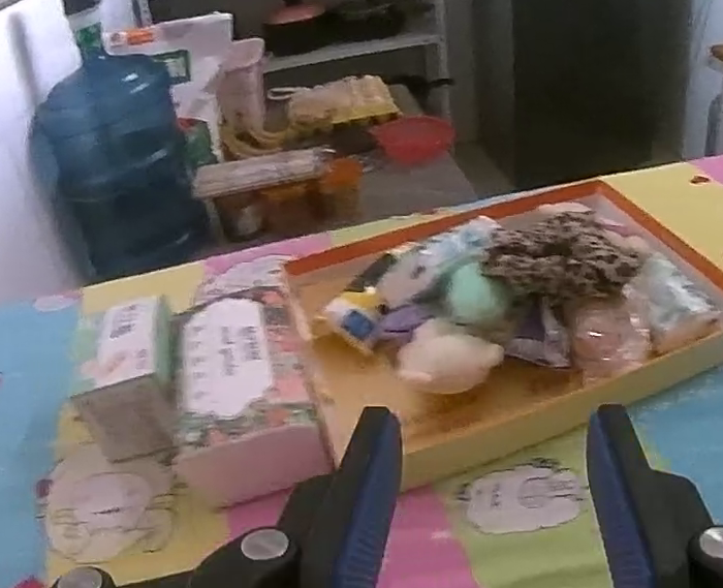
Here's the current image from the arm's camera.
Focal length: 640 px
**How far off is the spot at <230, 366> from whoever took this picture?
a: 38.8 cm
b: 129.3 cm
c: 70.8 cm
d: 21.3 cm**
a

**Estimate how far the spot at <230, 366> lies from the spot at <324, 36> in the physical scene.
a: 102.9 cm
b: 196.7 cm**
b

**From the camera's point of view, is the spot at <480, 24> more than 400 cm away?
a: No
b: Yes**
a

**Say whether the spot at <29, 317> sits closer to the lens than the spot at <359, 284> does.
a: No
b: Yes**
a

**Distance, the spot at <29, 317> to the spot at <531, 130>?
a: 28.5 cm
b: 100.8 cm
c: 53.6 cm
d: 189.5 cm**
d

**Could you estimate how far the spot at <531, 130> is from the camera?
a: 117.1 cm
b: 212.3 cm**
b

